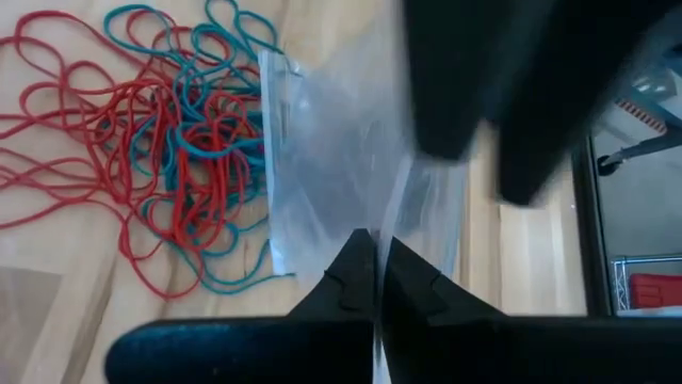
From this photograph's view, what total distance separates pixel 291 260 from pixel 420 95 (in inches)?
7.64

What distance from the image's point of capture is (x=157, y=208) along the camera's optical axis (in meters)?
0.220

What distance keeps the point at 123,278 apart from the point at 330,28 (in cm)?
26.7

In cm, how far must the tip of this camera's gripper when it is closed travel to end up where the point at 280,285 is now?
15.5

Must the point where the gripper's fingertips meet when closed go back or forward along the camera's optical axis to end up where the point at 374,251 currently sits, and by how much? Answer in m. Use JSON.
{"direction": "back", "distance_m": 0.022}

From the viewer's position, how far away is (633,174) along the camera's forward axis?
205.3 cm

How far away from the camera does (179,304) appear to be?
8.45 inches

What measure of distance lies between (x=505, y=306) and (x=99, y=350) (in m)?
0.333

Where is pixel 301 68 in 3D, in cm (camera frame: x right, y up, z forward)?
(-3.4, 10.5, 29.8)

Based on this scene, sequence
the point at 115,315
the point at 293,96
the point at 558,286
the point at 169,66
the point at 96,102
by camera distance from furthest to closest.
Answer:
the point at 558,286, the point at 293,96, the point at 169,66, the point at 96,102, the point at 115,315

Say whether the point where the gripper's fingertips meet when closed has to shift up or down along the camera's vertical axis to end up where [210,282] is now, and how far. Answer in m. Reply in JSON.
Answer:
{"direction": "down", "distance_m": 0.041}

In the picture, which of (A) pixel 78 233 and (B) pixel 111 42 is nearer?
(A) pixel 78 233

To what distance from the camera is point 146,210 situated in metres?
0.217

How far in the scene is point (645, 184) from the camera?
2.094 m

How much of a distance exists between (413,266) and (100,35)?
0.862ft

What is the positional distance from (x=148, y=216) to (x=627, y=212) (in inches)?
95.24

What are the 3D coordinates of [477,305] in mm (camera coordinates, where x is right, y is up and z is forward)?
(25, -21, 63)

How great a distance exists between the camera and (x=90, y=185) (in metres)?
0.207

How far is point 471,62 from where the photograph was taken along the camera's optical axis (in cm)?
6.5

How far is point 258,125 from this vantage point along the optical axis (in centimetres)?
26.0

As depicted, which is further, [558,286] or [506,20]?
[558,286]

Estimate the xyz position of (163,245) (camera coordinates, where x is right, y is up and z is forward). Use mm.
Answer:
(-112, -35, 218)

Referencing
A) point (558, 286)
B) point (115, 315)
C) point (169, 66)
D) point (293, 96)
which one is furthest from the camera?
point (558, 286)

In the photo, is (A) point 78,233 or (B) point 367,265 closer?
(B) point 367,265

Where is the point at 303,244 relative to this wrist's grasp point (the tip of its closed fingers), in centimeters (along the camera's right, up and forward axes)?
(-3.7, -2.0, 13.5)

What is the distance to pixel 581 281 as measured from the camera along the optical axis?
0.403 m
